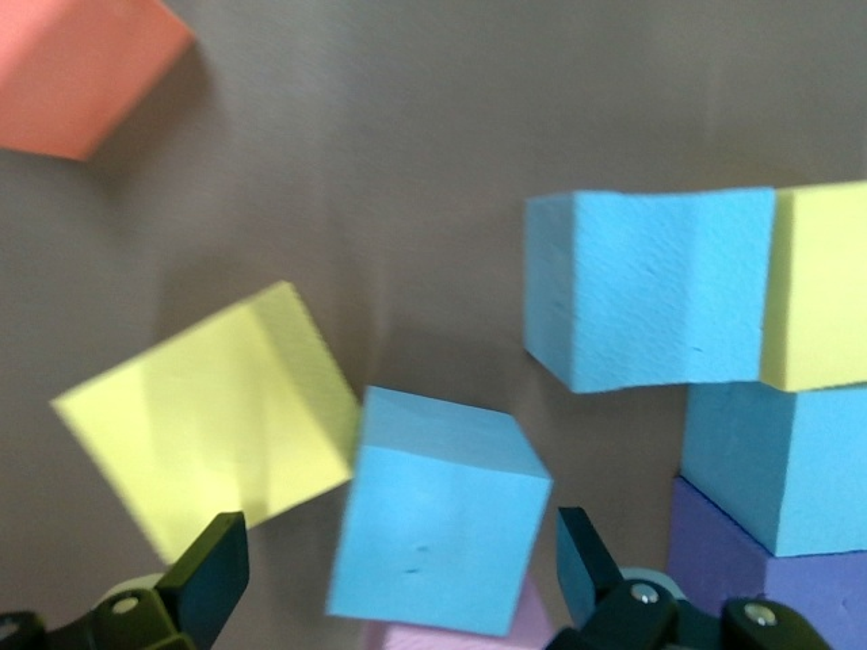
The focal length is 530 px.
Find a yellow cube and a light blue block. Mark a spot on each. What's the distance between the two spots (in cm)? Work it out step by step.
Yellow cube: at (814, 345), depth ~ 15.8 cm
Light blue block: at (450, 486), depth ~ 16.0 cm
Offset across the image ~ 11.9 cm
Depth offset = 16.0 - 15.8 = 0.2 cm
Total distance = sqrt(offset across the image**2 + depth offset**2) = sqrt(11.9**2 + 0.2**2) = 11.9 cm
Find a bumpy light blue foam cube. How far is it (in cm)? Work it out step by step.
Position in the image: (778, 457)
Edge pixels: (774, 389), (774, 554)
Span in pixels = 554 - 389 = 165 px
Actual span ~ 5.8 cm
Distance = focal length * actual span / span in pixels = 530 * 5.8 / 165 = 18.6 cm
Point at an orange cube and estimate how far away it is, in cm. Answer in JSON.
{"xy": [79, 60], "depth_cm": 14.5}
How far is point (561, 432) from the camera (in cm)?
22.0
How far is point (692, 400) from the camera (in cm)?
21.9
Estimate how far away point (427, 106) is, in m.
0.192
